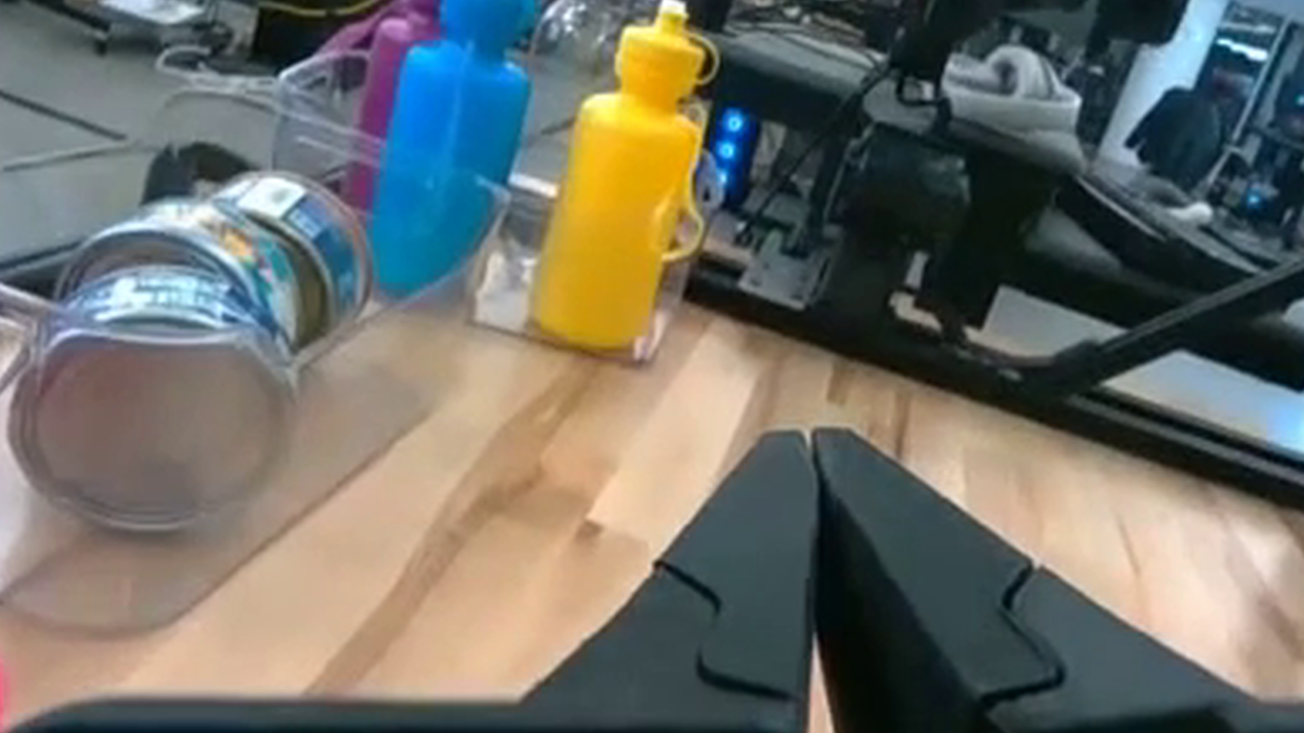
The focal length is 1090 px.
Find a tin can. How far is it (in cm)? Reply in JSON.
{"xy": [152, 391], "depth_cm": 34.7}
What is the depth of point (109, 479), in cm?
35.5
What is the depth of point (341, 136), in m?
0.601
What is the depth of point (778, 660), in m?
0.063
